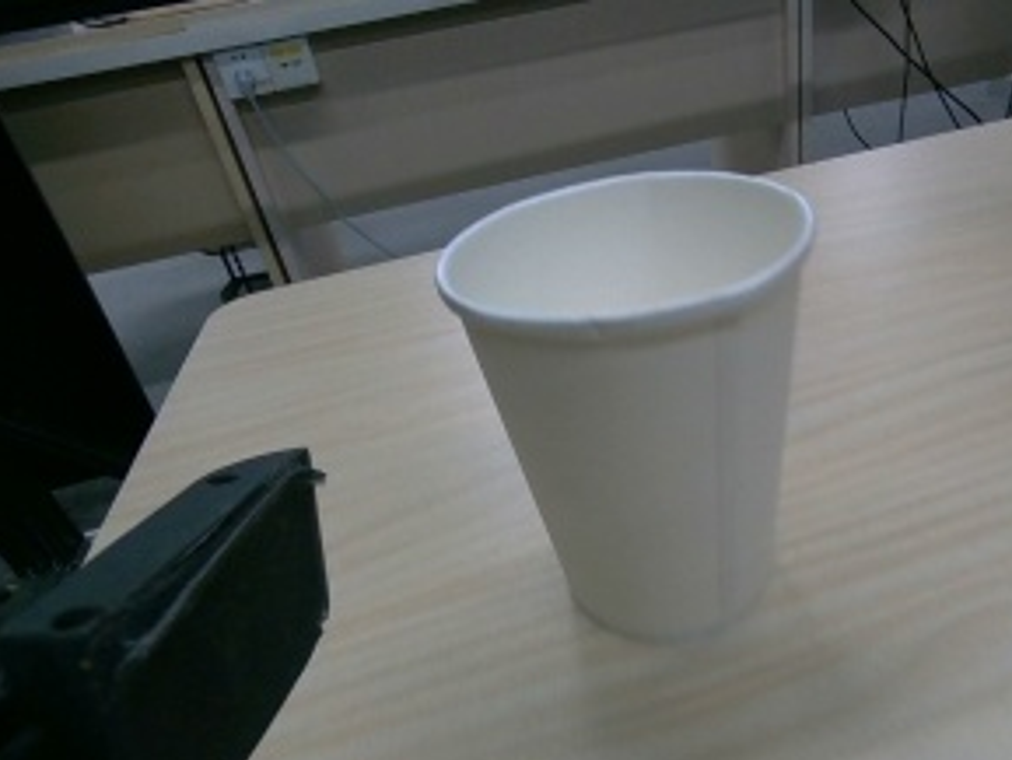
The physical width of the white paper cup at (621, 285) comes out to 6.0 centimetres.
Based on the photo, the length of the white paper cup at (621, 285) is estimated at 10.5 centimetres.
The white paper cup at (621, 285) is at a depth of 19.4 centimetres.
